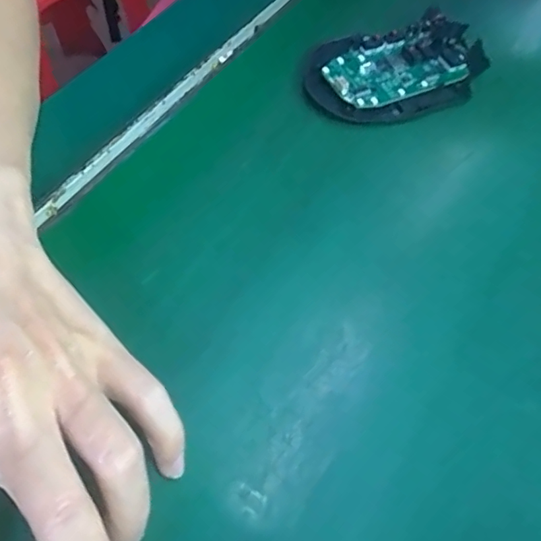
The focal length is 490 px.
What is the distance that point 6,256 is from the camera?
167mm

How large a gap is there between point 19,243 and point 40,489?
0.085 meters

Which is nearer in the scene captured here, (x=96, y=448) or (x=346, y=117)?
(x=96, y=448)

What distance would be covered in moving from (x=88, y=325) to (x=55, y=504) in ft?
0.203

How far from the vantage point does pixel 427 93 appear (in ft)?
0.963

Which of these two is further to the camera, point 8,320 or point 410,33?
point 410,33

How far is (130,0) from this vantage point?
93.7 cm

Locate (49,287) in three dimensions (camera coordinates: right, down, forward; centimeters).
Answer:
(-7.9, 0.6, 17.4)

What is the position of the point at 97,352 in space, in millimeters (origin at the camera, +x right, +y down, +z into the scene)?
(-61, 29, 171)

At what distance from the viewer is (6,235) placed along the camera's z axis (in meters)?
0.171

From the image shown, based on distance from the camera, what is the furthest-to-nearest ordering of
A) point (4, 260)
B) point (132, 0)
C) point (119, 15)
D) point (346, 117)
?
point (119, 15), point (132, 0), point (346, 117), point (4, 260)

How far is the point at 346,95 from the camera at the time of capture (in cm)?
27.9

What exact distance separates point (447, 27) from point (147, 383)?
0.926 feet

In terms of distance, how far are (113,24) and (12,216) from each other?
1.188 meters

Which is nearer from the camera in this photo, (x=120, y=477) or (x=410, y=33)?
(x=120, y=477)

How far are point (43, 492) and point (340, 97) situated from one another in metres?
0.241

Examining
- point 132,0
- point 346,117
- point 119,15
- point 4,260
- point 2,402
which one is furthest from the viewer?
point 119,15

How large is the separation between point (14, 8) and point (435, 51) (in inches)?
9.52

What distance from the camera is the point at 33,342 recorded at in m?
0.156

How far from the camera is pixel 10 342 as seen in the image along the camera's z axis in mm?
152

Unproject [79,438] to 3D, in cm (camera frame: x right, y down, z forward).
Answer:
(-5.8, 5.1, 14.6)

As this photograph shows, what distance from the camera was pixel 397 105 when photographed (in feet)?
0.940

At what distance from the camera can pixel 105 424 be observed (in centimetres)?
15.0
